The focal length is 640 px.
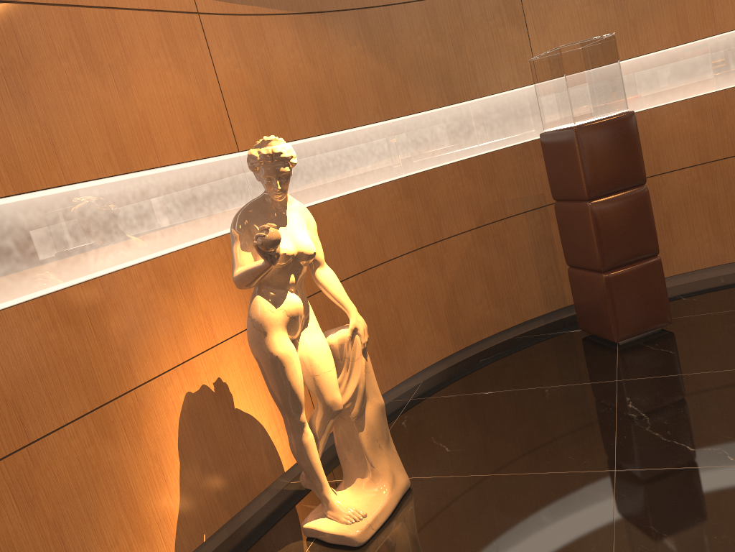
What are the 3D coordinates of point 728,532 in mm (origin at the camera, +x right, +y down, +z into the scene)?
(1323, 941, 2335)

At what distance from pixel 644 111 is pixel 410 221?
6.84 feet

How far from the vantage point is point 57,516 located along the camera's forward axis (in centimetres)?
247

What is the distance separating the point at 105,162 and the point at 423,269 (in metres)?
2.37

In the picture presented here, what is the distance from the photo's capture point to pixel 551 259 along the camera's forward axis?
198 inches

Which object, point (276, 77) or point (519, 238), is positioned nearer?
point (276, 77)

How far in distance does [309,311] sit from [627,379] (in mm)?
2055

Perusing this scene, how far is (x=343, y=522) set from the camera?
2.90 meters

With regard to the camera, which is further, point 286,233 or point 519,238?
point 519,238

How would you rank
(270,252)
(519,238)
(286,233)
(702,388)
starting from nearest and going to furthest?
(270,252) < (286,233) < (702,388) < (519,238)

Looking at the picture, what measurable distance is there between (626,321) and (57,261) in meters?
3.44

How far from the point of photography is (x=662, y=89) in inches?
193

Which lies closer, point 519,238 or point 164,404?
point 164,404

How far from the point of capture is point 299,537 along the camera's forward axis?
3045 mm

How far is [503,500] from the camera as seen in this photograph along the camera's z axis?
290 centimetres

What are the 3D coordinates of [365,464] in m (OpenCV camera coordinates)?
(-0.01, 0.91, 3.08)

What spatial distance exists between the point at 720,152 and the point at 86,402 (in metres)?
4.76

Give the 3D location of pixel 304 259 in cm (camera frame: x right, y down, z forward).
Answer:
(-28, -7, 280)

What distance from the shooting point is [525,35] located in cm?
475

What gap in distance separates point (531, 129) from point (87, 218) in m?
3.37

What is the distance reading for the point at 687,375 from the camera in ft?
11.9

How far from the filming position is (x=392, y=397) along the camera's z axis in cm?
442

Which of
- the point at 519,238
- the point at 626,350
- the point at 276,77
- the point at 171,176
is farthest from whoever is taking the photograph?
the point at 519,238
